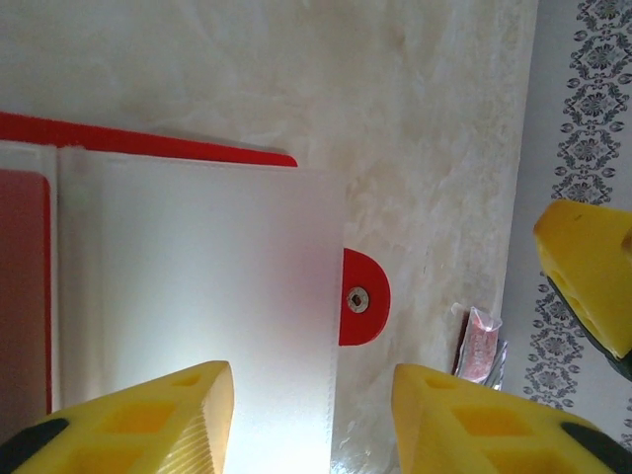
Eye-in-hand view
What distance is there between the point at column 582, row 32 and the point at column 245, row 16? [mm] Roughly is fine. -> roughly 581 mm
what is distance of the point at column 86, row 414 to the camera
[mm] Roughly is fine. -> roughly 66 mm
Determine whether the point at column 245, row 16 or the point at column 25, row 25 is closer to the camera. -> the point at column 25, row 25
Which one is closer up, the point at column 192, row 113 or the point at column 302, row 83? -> the point at column 192, row 113
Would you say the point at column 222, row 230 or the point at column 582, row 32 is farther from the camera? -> the point at column 582, row 32
